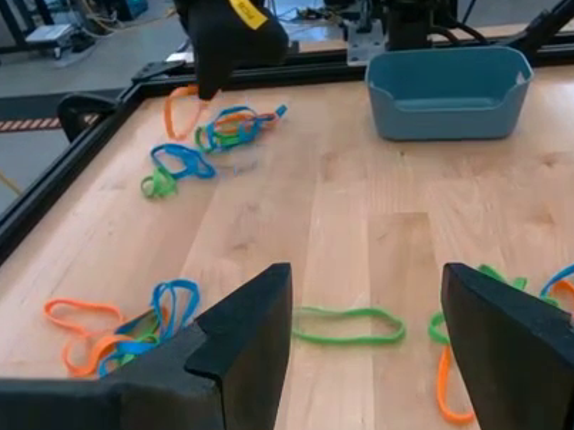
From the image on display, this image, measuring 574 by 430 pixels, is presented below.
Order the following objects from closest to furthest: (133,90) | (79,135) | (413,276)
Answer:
(413,276) < (79,135) < (133,90)

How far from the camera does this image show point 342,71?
0.594 meters

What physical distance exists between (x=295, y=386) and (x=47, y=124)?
2.953 meters

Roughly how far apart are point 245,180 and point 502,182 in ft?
0.754

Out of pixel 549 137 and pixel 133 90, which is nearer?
pixel 549 137

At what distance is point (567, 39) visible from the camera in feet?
1.860

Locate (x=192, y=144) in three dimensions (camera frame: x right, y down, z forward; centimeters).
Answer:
(-10.1, -7.7, 51.5)

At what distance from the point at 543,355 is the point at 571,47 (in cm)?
61.2

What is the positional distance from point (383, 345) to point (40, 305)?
24.8cm

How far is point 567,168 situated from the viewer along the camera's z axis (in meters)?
0.377

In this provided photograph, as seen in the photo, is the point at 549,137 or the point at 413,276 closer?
the point at 413,276

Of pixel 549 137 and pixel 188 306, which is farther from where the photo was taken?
pixel 549 137

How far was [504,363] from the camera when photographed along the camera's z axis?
0.076 meters

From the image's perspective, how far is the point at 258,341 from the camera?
0.240 ft

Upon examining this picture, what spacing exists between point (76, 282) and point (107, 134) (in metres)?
0.245

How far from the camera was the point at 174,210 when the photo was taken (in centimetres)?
42.0

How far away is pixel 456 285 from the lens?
95mm

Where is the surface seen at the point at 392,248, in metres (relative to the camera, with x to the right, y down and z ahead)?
(0.078, 0.025, 0.336)

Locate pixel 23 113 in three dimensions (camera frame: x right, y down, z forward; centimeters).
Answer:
(-162.3, -63.1, 299.1)

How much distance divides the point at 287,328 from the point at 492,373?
0.131ft

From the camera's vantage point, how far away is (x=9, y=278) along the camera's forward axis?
0.379 meters

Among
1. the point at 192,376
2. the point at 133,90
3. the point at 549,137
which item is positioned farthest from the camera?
the point at 133,90

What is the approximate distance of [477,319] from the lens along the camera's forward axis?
0.279 feet
